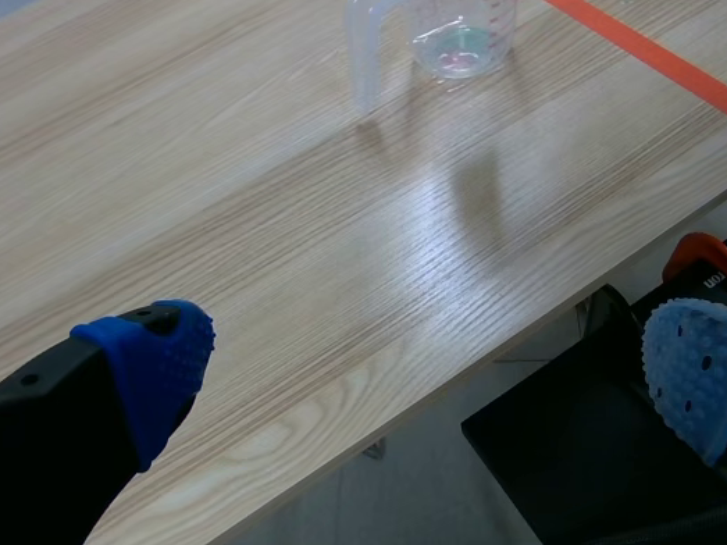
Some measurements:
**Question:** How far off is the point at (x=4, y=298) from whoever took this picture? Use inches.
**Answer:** I'd say 15.0 inches.

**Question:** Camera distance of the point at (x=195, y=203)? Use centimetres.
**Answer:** Maybe 39.0 centimetres.

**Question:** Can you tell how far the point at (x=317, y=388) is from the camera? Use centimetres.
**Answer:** 29.8 centimetres.

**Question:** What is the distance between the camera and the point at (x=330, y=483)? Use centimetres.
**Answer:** 97.0 centimetres, roughly.

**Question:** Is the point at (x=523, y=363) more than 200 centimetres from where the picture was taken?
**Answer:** No

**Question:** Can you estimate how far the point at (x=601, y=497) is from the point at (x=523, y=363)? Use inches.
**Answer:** It comes to 22.3 inches.

